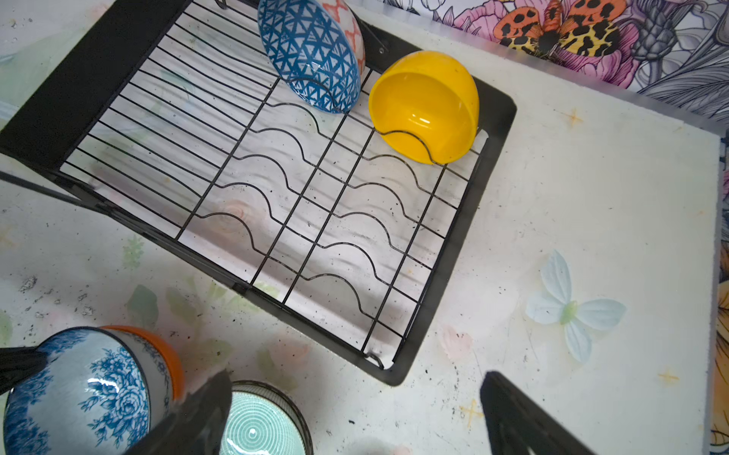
Hit the blue patterned bowl at (79, 408) from its left side, as seen in the image: would it move toward the picture's middle?
[1] yes [2] no
Answer:
[1]
Mirror this picture across its vertical midline: is the blue patterned bowl at (79, 408) now right or left of centre?
[1] left [2] right
Answer:
[2]
